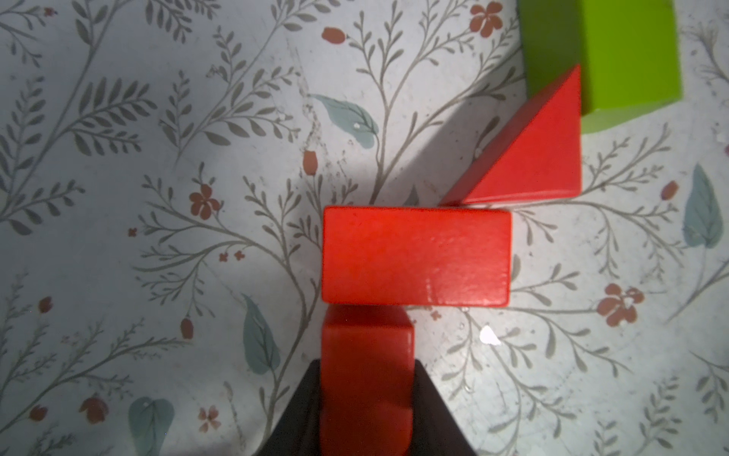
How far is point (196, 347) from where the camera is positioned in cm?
10.9

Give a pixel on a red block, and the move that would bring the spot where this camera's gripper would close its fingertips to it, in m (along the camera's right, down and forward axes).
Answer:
(366, 347), offset (0.001, -0.017, -0.018)

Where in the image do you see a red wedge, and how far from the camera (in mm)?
(532, 158), 80 mm

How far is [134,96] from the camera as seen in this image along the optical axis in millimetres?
107

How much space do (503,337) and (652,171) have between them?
0.09 metres

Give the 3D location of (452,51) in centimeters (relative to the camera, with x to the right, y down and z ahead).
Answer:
(3.7, -6.9, 10.7)

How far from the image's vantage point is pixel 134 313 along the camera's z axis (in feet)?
0.36

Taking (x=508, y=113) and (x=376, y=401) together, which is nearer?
(x=376, y=401)

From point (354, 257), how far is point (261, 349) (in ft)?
0.21

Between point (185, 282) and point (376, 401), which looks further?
point (185, 282)

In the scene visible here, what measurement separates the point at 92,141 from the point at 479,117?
0.16 m

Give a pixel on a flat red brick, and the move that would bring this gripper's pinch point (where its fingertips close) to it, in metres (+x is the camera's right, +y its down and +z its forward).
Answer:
(416, 257), offset (0.016, -0.042, -0.016)

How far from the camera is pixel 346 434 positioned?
0.08 metres

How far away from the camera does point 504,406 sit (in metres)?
0.11

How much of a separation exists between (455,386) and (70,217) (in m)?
0.18

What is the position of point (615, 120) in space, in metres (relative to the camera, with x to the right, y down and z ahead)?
(0.091, -0.036, 0.092)

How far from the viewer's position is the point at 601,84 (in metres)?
0.08

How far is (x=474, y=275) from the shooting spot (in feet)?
0.26

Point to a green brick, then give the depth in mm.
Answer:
(615, 55), 78 mm

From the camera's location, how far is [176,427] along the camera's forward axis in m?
0.11
